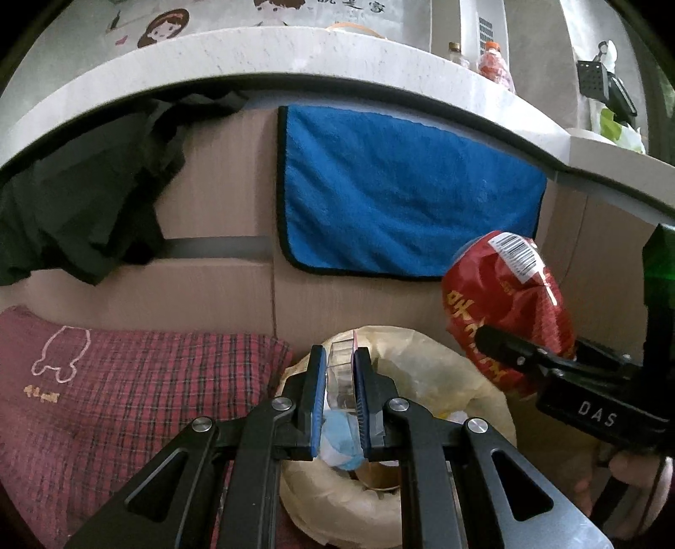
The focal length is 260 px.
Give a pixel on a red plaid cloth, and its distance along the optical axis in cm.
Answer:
(127, 389), 18.9 cm

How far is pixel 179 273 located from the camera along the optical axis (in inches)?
9.77

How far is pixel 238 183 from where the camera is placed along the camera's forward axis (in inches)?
8.59

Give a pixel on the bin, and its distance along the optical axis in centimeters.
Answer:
[435,368], 26.9 centimeters

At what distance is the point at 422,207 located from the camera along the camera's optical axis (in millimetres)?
251

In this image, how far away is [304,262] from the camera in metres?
0.26

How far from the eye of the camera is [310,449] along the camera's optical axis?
0.198ft

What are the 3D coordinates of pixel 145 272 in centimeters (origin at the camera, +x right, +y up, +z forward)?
(-22.2, 1.5, 23.8)

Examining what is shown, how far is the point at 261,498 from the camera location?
39 millimetres

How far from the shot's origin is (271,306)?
0.29m

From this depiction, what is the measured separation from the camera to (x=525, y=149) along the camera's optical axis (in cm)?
24.4

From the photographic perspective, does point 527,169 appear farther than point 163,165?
Yes

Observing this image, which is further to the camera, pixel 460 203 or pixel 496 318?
pixel 460 203

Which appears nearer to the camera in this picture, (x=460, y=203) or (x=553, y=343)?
(x=553, y=343)

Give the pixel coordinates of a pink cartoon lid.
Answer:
(341,366)

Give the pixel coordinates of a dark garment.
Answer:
(85, 203)

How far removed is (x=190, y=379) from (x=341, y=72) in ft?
1.06

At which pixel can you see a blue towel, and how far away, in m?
(401,203), 0.245 m

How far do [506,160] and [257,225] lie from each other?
0.30 metres

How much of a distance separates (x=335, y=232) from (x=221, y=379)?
0.19 meters

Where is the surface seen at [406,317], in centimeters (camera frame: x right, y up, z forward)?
(9.0, -4.3, 33.3)

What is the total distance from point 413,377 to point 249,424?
0.802 feet
